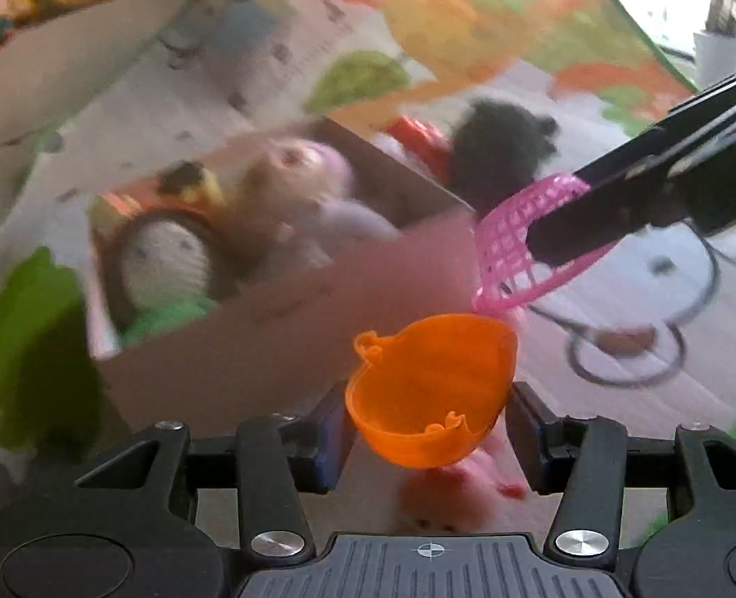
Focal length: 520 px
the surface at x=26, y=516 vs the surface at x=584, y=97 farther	the surface at x=584, y=97
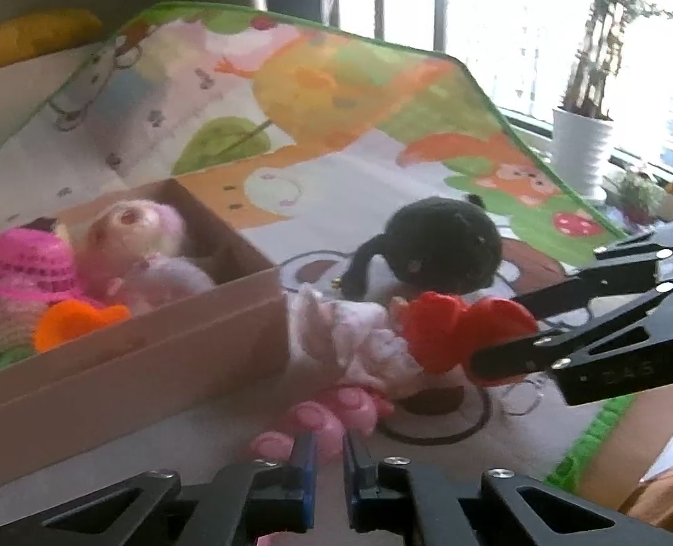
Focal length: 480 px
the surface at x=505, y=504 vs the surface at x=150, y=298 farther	the surface at x=150, y=298
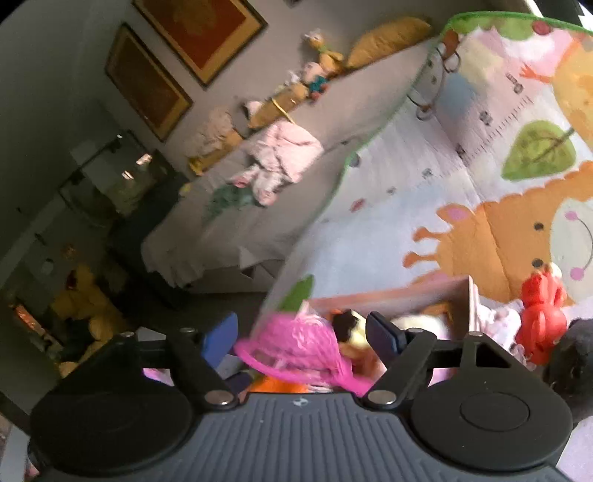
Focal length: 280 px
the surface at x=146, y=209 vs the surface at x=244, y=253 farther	the surface at x=146, y=209
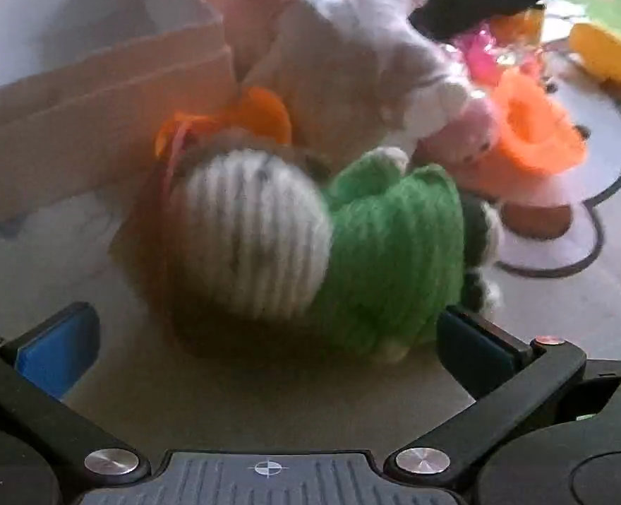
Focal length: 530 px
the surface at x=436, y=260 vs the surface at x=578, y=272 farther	the surface at x=578, y=272
